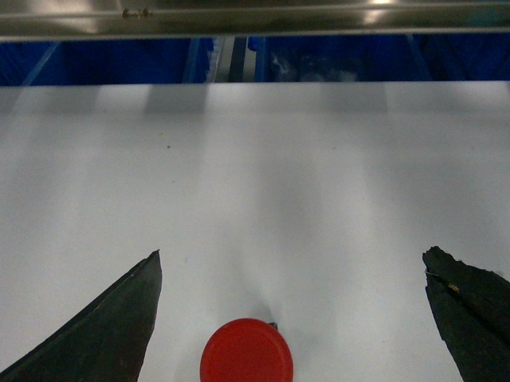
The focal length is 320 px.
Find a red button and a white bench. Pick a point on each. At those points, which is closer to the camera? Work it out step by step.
Red button: pixel (246, 351), depth ≈ 12.5 cm
White bench: pixel (263, 174), depth ≈ 25.1 cm
Compare the depths: 12.5 < 25.1
Closer: red button
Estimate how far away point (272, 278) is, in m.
0.21
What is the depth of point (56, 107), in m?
0.29
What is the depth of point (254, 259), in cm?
22.1
